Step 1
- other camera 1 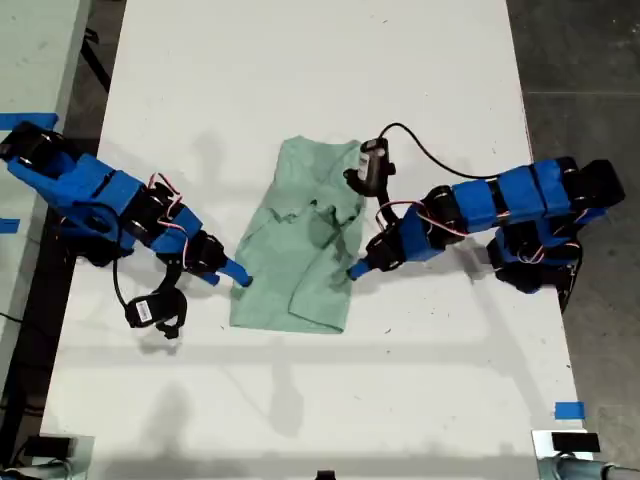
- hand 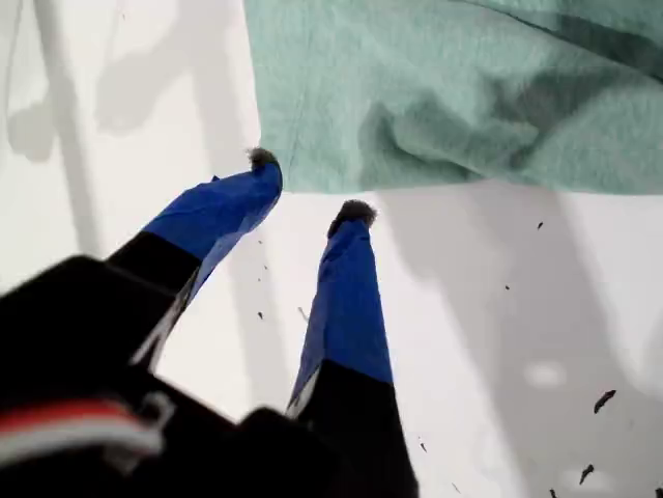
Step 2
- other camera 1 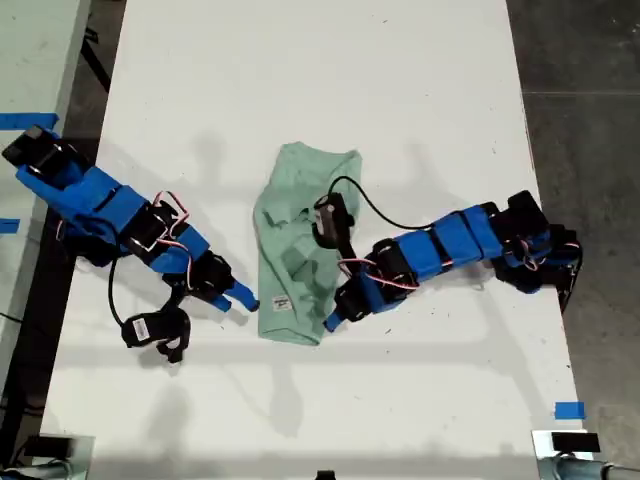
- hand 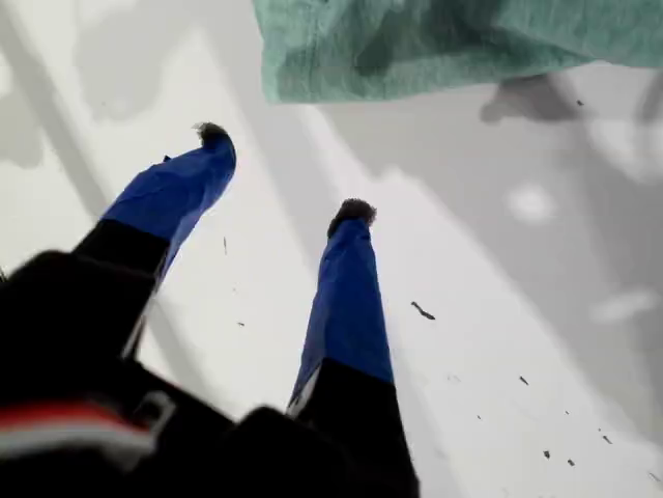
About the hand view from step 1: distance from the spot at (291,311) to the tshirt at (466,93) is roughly 14.7 cm
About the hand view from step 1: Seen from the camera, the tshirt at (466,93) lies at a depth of 18.9 cm.
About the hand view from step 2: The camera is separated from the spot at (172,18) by 21.6 cm.
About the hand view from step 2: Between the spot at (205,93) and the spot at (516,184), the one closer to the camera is the spot at (516,184).
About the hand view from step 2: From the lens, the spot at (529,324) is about 18.2 cm away.
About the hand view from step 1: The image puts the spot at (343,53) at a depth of 22.4 cm.
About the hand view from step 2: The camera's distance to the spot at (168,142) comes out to 26.0 cm.
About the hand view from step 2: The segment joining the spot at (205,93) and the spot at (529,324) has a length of 16.4 cm.
